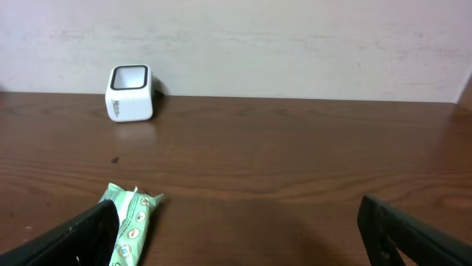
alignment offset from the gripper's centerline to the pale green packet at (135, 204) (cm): left 11.0 / down 11.1
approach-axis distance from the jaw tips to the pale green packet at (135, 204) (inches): 5.3
